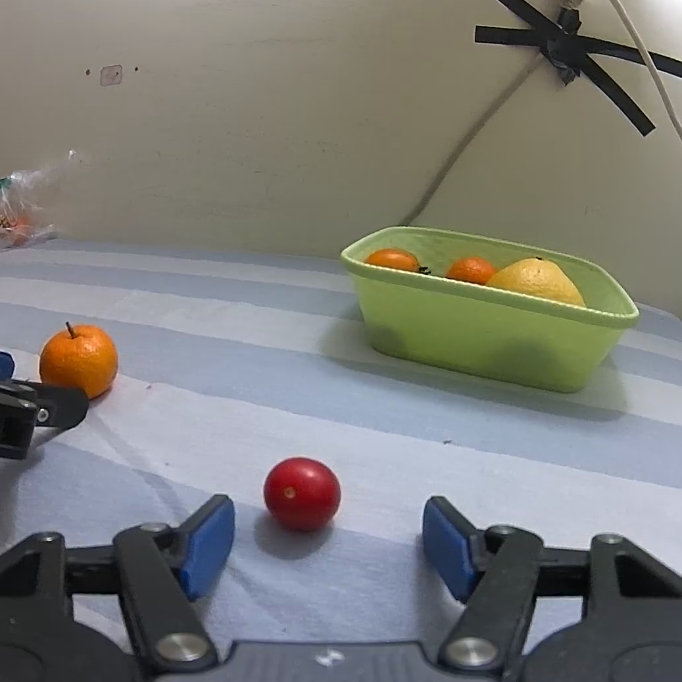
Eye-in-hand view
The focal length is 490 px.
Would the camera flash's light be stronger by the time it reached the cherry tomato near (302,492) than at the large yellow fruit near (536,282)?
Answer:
yes
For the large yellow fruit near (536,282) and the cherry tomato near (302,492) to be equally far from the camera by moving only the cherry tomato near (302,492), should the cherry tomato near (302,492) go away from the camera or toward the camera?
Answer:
away from the camera
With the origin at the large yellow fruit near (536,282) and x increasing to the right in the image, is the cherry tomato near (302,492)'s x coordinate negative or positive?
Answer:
negative
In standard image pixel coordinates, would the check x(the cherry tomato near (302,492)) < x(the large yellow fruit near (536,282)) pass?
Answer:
yes
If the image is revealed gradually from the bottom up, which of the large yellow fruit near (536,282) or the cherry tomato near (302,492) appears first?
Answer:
the cherry tomato
